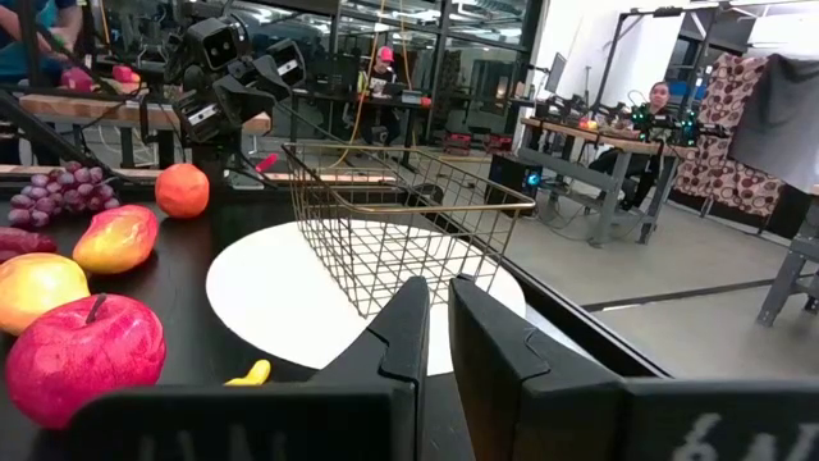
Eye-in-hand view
If you push the red apple at <86, 352> toward the centre of the photo, on which side of it are you, right or left?
Answer:
left
To grab the red apple at <86, 352>, should the operator jog the gripper to the right or left, as seen in the camera image?
Answer:
left
Calling sorted(objects, key=lambda o: o.y) on pixel coordinates with y pointing down, which is last, the red apple at <86, 352> or the red-and-yellow oval mango at <115, 245>?
Answer:
the red apple
If the gripper traveled in a straight line from the camera to each object, which trip would be longer, the red apple at <86, 352> or the red-and-yellow oval mango at <115, 245>?
Answer:
the red-and-yellow oval mango
With a gradient filter shading the lower part of the frame, which of the red-and-yellow oval mango at <115, 245> or the red apple at <86, 352> receives heavier shading?
Answer:
the red apple
